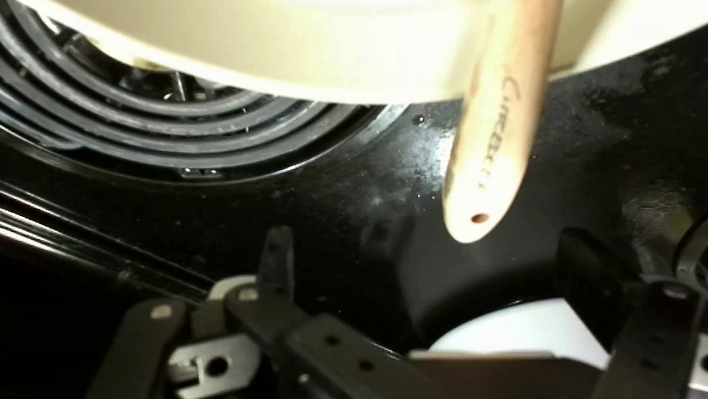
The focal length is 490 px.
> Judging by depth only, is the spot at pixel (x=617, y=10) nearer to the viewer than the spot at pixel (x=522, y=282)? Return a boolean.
True
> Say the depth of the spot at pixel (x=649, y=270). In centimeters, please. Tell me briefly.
The depth is 39.5 centimeters.
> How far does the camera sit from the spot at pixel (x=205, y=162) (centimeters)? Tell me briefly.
The camera is 23.9 centimeters from the spot at pixel (x=205, y=162).
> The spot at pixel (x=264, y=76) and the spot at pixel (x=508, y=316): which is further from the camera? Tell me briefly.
The spot at pixel (x=508, y=316) lies farther out.
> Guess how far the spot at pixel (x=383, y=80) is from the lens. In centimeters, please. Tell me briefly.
14.5 centimeters.
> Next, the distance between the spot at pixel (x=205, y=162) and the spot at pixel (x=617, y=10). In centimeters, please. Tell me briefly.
That's roughly 18.1 centimeters.
